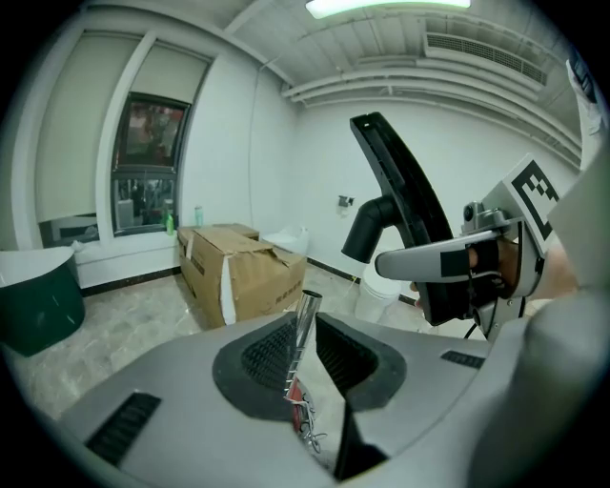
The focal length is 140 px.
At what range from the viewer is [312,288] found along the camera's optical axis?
5.302 feet

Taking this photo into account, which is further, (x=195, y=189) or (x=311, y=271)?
(x=311, y=271)

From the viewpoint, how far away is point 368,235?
15.0 centimetres

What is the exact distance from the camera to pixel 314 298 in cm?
15.4

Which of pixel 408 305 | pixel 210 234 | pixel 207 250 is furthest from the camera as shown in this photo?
pixel 408 305

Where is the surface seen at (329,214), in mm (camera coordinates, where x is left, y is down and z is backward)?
(-298, -366, -1926)

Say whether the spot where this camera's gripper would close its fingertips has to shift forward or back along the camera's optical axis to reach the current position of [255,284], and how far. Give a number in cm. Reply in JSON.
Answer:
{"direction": "forward", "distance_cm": 66.1}

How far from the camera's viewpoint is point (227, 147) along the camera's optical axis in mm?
1325

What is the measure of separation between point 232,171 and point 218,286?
142.7cm

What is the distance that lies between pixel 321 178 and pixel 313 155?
1.276 ft

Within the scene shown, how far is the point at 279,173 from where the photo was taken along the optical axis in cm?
203.0

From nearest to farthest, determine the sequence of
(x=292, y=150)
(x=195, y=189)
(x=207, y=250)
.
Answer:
(x=207, y=250), (x=195, y=189), (x=292, y=150)

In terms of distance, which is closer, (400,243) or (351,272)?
(400,243)

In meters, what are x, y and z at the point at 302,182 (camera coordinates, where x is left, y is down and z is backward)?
(0.071, -0.883, -2.047)

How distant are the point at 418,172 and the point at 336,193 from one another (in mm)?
1815

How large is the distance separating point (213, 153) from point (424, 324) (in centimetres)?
294.1

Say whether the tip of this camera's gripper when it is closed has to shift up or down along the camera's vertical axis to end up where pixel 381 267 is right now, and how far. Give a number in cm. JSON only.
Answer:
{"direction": "up", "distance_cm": 3.0}

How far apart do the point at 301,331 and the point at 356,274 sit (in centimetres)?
188.1

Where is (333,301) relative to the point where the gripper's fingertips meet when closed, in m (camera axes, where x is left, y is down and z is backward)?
(-0.266, 0.586, -1.342)

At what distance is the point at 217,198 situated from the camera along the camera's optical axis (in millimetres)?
1437

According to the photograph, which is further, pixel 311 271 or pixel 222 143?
pixel 311 271

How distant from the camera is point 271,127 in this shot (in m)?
1.653

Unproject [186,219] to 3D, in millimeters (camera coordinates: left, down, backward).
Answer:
(1242, -226, -1213)

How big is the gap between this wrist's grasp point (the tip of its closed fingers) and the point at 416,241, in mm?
109

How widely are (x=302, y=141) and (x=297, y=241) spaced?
61.12 inches

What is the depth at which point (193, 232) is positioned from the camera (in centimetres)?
82.4

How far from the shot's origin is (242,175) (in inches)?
63.02
